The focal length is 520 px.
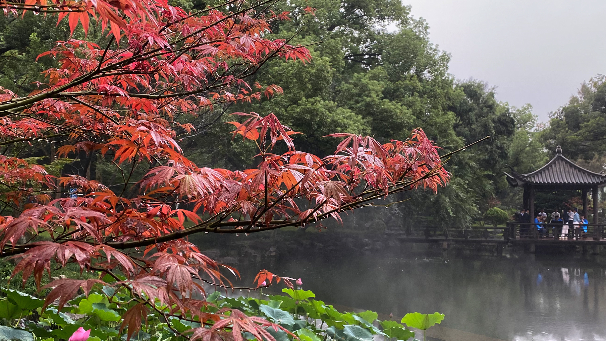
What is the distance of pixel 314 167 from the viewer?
65.6 inches

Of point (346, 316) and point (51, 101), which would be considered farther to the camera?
point (346, 316)

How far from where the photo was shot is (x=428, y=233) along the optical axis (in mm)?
18956

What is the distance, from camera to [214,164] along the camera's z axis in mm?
13398

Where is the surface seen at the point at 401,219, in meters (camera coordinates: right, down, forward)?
(3.79, 1.88, 19.86)

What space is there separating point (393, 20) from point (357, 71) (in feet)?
8.39

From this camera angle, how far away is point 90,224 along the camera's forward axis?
5.07 feet

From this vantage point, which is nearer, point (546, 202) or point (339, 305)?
point (339, 305)

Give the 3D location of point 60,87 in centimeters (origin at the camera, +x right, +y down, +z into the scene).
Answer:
(-79, -27, 172)

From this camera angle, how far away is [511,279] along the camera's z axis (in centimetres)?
1260

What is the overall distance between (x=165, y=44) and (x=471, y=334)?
21.2ft

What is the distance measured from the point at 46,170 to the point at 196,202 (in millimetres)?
3620

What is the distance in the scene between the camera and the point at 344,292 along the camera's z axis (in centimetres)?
1013

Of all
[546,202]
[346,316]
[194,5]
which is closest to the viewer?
[346,316]

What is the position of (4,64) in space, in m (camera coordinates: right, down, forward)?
(-4.94, -1.77, 8.84)

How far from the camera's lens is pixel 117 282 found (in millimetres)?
1471

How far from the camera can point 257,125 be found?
1.89 metres

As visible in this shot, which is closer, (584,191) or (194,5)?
(194,5)

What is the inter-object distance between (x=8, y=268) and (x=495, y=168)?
18139 mm

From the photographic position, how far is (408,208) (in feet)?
59.3

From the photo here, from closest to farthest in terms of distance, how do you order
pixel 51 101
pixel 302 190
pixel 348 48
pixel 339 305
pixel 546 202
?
pixel 302 190, pixel 51 101, pixel 339 305, pixel 348 48, pixel 546 202

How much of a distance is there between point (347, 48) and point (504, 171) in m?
7.36

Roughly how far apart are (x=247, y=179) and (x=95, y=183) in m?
1.58
